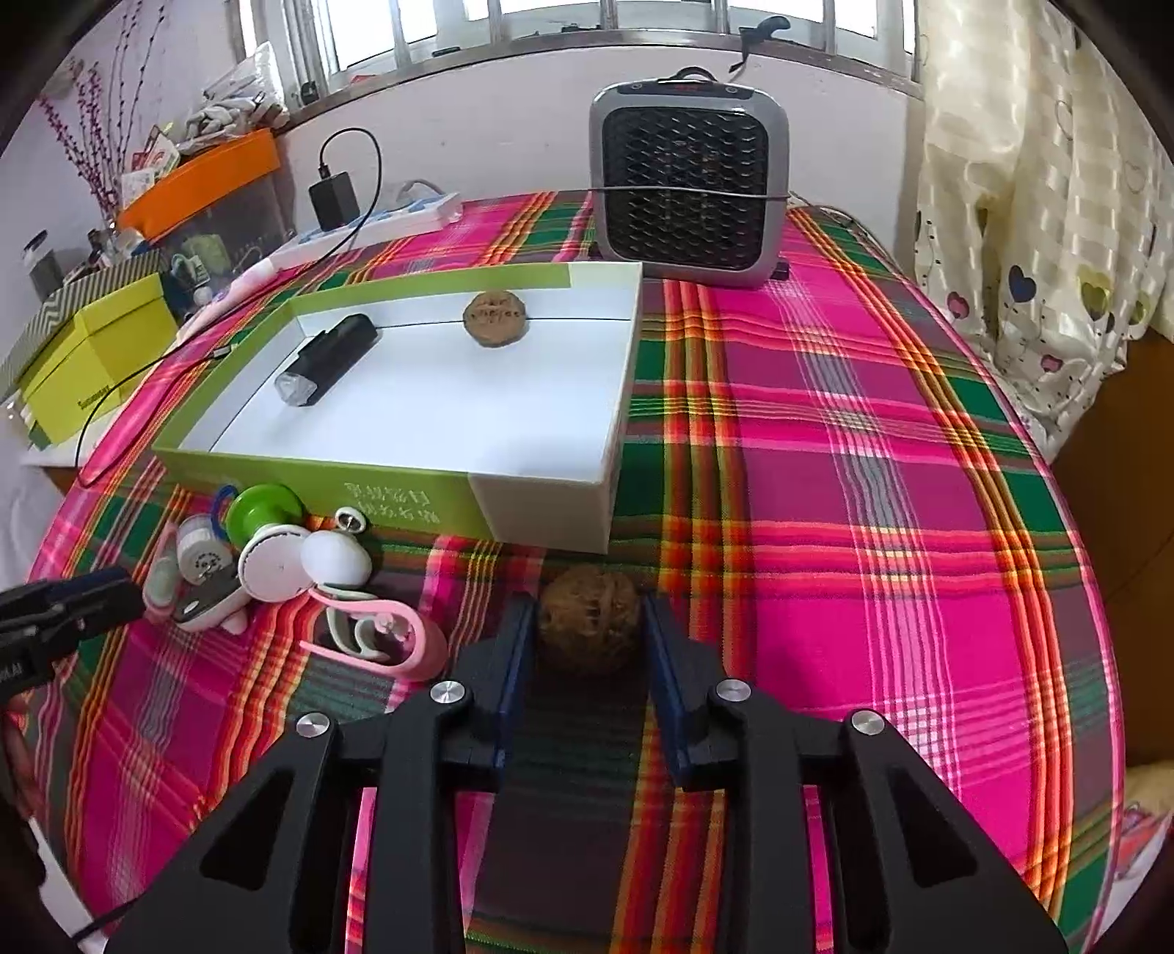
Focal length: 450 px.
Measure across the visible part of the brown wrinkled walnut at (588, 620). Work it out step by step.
Real size ≈ 3.0 cm
Edges: (587, 675), (591, 562)
Size in pixels = √((591 − 587)² + (675 − 562)²) = 113 px
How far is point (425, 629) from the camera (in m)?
0.113
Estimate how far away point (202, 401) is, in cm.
18.8
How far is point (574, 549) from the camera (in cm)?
14.0
